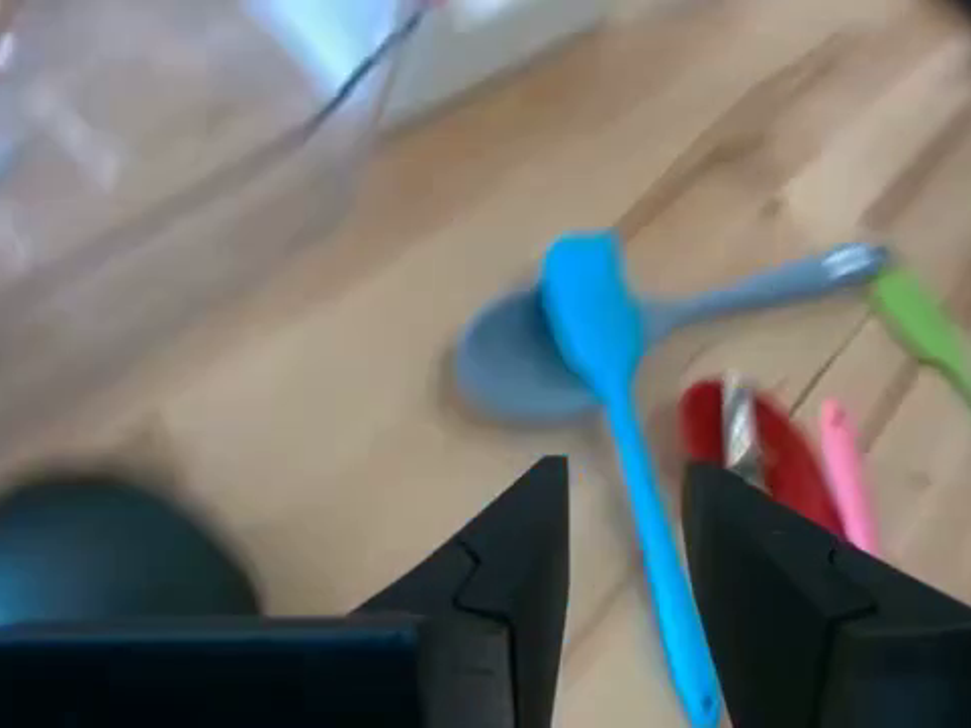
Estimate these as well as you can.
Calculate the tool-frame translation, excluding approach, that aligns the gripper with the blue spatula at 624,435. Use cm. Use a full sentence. The sideways and vertical offset from the gripper's axis to the blue spatula at 624,435 is 1.2 cm right and 6.1 cm down.
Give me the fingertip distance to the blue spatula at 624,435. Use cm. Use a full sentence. The gap from the gripper tips to the blue spatula at 624,435 is around 15.8 cm.
